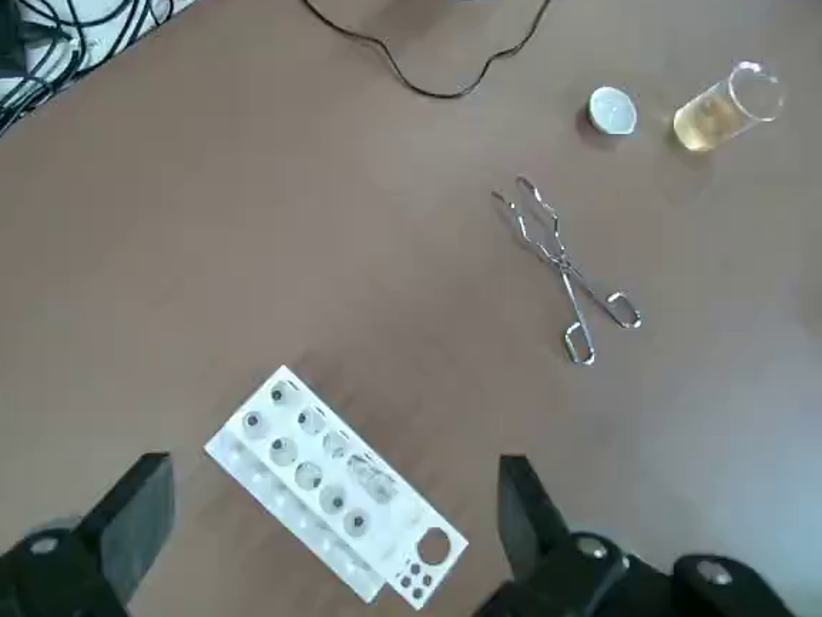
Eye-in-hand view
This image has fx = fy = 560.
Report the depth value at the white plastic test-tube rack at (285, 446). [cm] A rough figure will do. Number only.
46
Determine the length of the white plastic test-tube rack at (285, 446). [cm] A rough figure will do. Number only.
22
